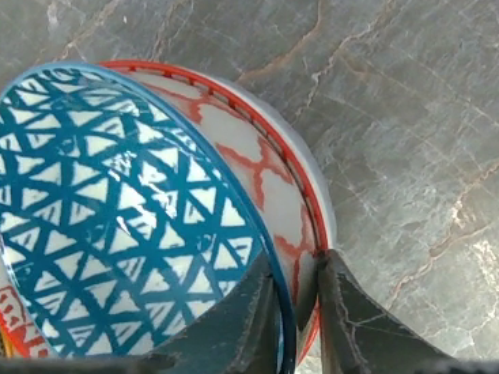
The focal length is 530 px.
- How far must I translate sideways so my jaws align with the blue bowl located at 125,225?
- Left: 2.4 in
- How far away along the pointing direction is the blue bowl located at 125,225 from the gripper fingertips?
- About 1.2 in
